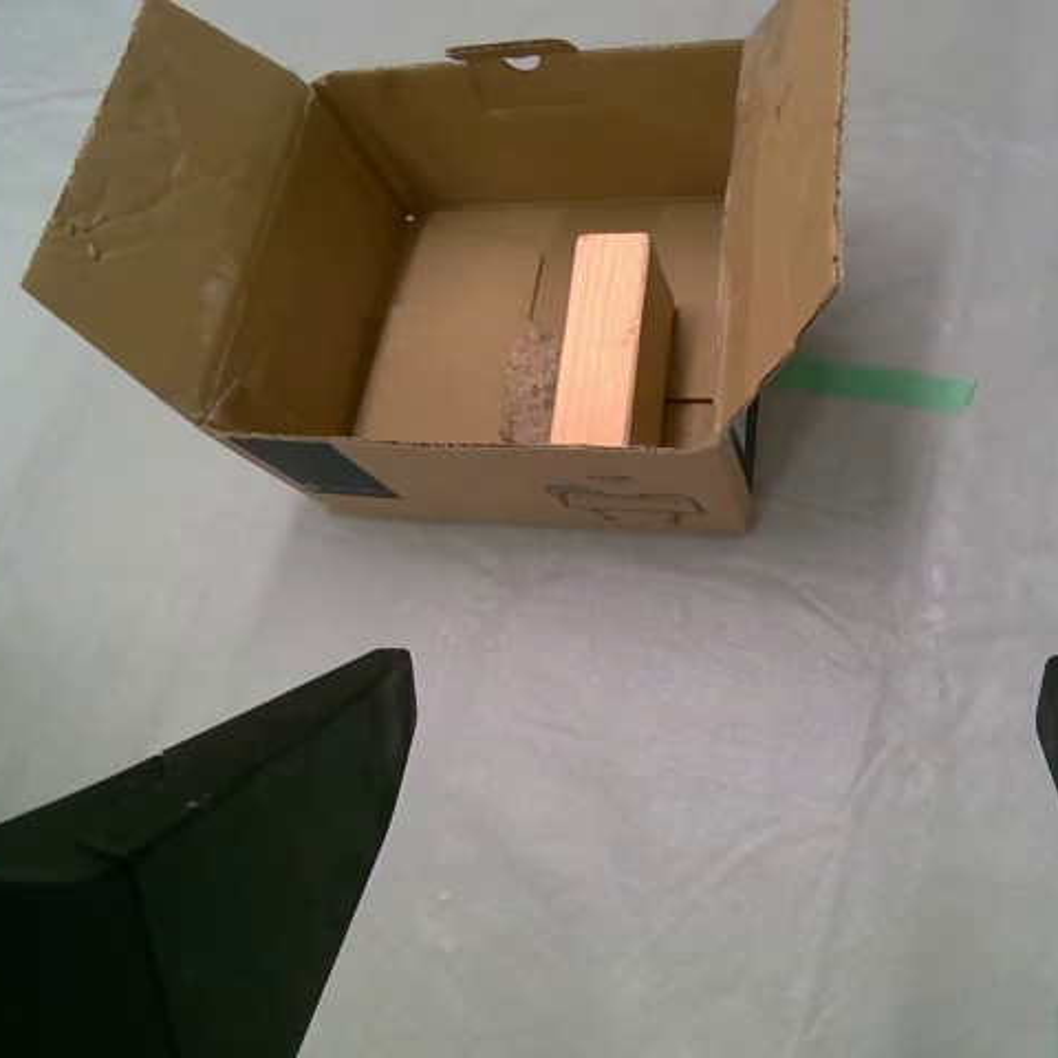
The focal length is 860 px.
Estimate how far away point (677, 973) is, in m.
0.34
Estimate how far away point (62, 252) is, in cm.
32.5
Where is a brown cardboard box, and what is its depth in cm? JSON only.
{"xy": [318, 263], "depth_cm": 42.6}
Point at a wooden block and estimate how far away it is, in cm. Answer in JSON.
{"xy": [622, 303], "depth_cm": 37.8}
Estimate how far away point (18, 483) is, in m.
0.51
